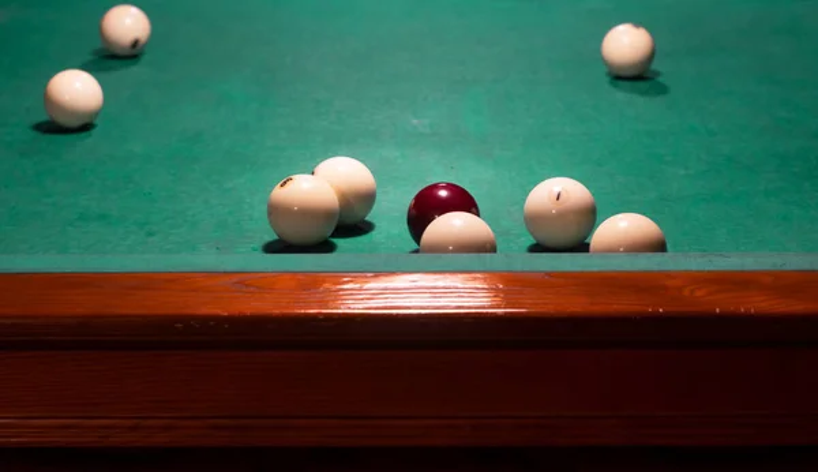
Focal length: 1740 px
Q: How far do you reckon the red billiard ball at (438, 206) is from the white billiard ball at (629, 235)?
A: Around 18 cm.
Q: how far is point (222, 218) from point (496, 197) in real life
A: Around 27 cm.
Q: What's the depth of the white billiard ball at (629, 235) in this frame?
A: Around 155 cm.
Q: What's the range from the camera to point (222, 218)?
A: Around 166 cm.
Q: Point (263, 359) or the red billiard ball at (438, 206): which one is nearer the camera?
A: Point (263, 359).
